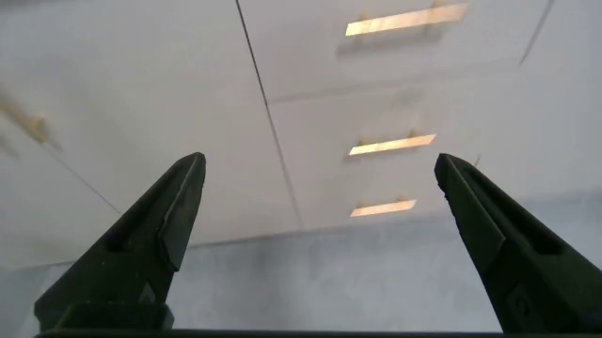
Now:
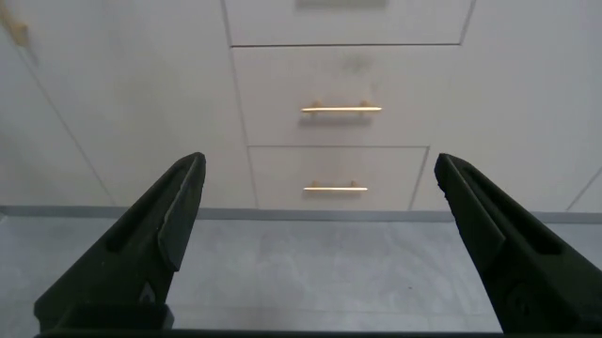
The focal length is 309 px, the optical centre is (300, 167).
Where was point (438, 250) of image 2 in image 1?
hidden
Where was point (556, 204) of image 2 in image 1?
out of view
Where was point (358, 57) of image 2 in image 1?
[407, 94]
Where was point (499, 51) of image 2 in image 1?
[561, 61]
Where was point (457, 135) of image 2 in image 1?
[508, 142]
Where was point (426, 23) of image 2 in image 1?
[483, 50]
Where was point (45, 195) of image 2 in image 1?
hidden
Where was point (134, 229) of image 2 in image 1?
on the gripper
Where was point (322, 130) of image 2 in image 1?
[367, 162]
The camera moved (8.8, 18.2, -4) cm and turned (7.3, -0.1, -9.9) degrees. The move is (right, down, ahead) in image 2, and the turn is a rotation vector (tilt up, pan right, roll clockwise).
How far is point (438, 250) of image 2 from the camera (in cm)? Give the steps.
Same point in image 1: hidden, so can't triangulate
Depth by eye ≈ 88.1 cm
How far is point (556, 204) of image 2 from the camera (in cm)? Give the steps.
Same point in image 1: out of view, so can't triangulate
Depth by eye ≈ 85.9 cm
